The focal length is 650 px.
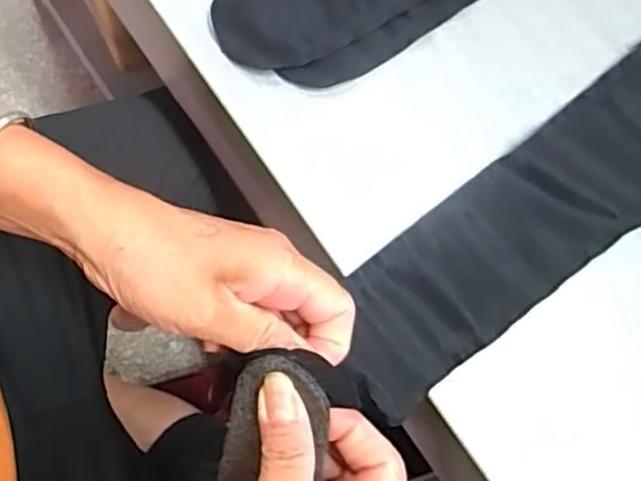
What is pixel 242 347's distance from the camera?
29.0cm

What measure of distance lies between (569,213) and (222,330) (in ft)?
0.687

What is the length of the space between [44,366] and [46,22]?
0.820 meters

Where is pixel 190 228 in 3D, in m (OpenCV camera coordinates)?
(-0.057, -0.005, 0.277)

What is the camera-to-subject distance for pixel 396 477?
0.949ft

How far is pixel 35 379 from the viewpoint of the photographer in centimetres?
42.7

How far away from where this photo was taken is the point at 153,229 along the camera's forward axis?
0.270 meters

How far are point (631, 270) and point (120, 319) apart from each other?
0.588m

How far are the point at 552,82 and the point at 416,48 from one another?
0.252 feet

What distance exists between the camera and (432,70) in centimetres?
38.5

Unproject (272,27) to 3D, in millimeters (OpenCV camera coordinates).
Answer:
(-29, -121, 364)

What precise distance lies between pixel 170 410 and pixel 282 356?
0.422m

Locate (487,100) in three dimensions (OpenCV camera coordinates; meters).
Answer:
(0.088, -0.080, 0.391)

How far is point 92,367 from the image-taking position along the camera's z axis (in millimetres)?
454

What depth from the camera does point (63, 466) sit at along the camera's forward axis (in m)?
0.462

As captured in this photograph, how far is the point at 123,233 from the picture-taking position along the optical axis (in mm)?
266

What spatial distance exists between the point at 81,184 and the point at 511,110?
9.59 inches

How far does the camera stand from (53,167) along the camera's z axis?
0.273 metres
